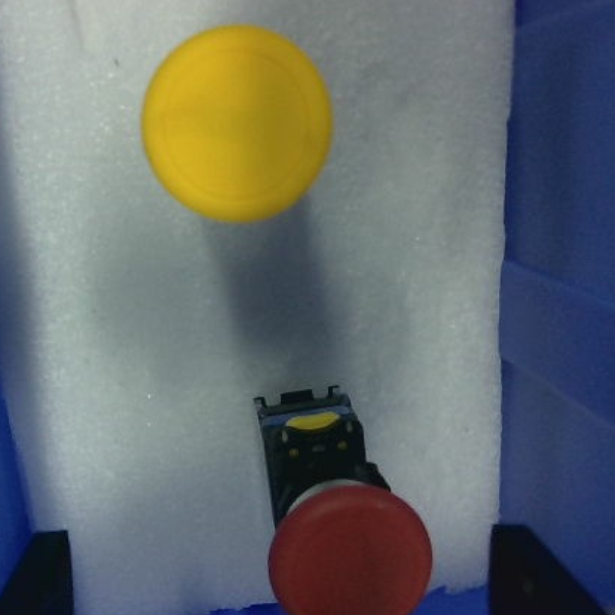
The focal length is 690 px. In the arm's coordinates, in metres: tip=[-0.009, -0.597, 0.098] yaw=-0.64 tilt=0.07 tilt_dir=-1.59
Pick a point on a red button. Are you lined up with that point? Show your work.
Red button: at (351, 551)
Going straight down, the gripper lands at: (274, 545)
Gap right in the picture ≈ 0.018 m
Gap up in the picture ≈ 0.000 m
Picture right, in the arm's axes = (cos(yaw), sin(yaw)) = (cos(-0.64), sin(-0.64)) = (0.802, -0.597)
Picture up, in the arm's axes = (-sin(yaw), cos(yaw)) = (0.597, 0.802)
Move = gap right × picture right + gap up × picture up = 0.018 × (0.802, -0.597) + 0.000 × (0.597, 0.802) = (0.014, -0.011) m
Target = tip + move = (-0.009, -0.597) + (0.014, -0.011) = (0.005, -0.608) m
Distance to move = √(0.014² + (-0.011)²) = 0.018 m
Lined up (within 0.02 m)? 0.018 < 0.02, so yes
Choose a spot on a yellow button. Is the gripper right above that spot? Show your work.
Yellow button: at (238, 113)
Going straight down, the gripper lands at: (274, 545)
Gap right in the picture ≈ -0.007 m
Gap up in the picture ≈ 0.097 m
Picture right, in the arm's axes = (cos(yaw), sin(yaw)) = (cos(-0.64), sin(-0.64)) = (0.802, -0.597)
Picture up, in the arm's axes = (-sin(yaw), cos(yaw)) = (0.597, 0.802)
Move = gap right × picture right + gap up × picture up = -0.007 × (0.802, -0.597) + 0.097 × (0.597, 0.802) = (0.052, 0.082) m
Target = tip + move = (-0.009, -0.597) + (0.052, 0.082) = (0.043, -0.515) m
Distance to move = √(0.052² + 0.082²) = 0.097 m
Lined up (within 0.02 m)? 0.097 ≥ 0.02, so no
